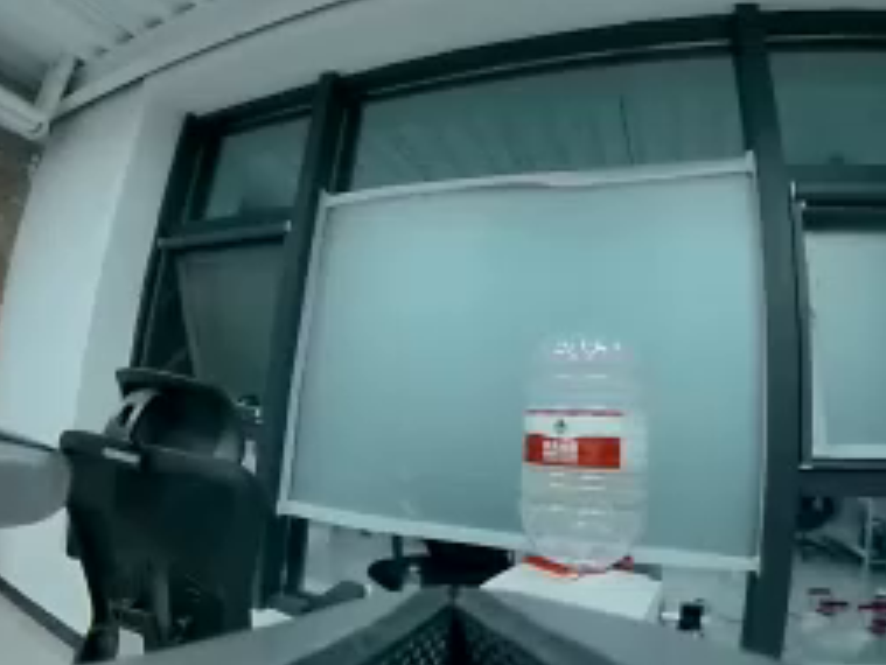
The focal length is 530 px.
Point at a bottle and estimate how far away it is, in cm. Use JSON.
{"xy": [586, 414], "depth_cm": 87.3}
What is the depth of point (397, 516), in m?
1.651
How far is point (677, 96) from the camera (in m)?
1.631
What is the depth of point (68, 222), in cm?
216.5
